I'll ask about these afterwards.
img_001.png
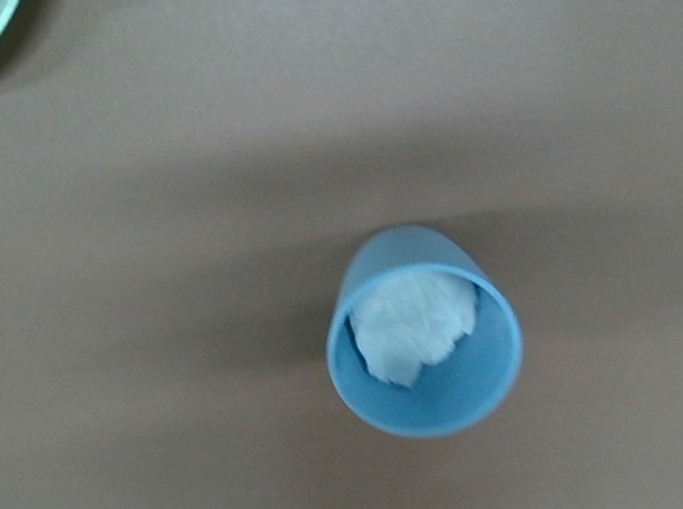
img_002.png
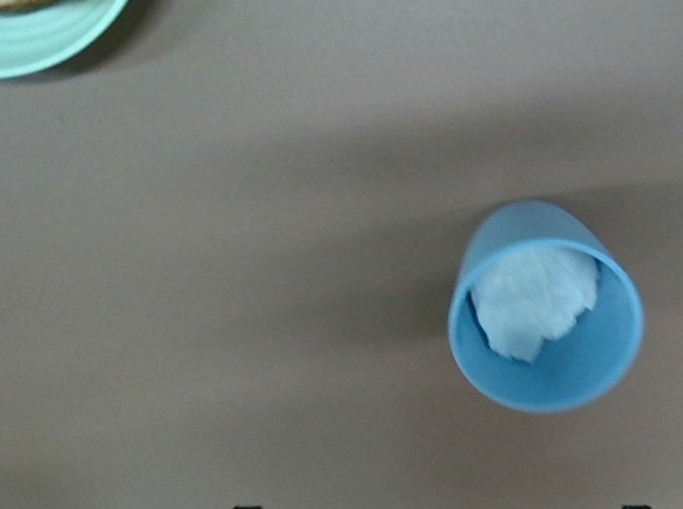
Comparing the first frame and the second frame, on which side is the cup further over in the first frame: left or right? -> Left
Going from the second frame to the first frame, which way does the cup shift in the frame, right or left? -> Left
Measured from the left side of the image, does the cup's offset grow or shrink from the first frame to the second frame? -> Grow
